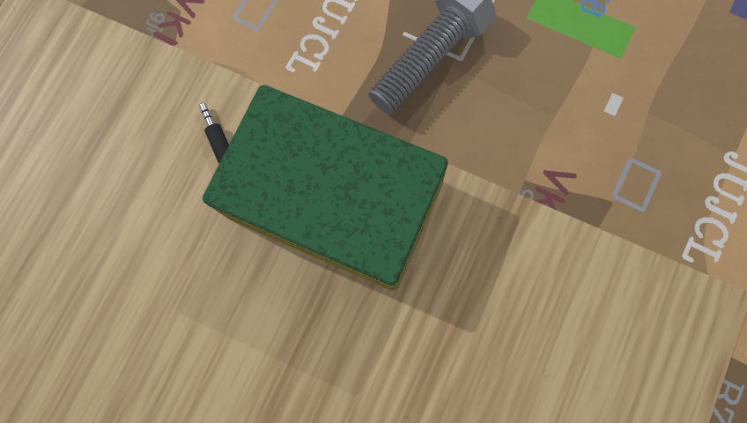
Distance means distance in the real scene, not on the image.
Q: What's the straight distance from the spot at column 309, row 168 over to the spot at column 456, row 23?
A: about 10.2 centimetres
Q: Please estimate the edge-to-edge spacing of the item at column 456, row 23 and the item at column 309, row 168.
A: about 1.8 centimetres
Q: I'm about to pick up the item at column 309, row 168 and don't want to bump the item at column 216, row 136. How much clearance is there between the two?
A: about 0.5 centimetres
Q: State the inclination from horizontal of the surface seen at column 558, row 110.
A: about 0 degrees
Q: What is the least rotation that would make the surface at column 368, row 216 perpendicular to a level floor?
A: about 90 degrees
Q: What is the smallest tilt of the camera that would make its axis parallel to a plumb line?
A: about 12 degrees
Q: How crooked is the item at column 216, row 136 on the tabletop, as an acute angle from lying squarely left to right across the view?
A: about 65 degrees
